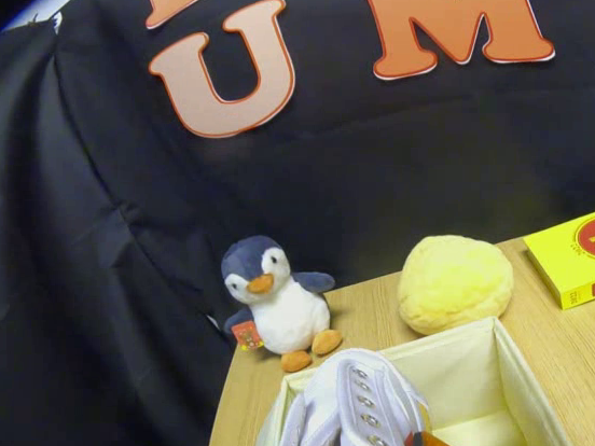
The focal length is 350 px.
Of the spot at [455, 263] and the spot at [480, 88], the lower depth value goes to the spot at [455, 263].
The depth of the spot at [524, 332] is 15.0 inches.
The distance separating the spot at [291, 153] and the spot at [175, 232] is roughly 15.1 inches.
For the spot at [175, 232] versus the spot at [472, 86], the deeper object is the spot at [175, 232].
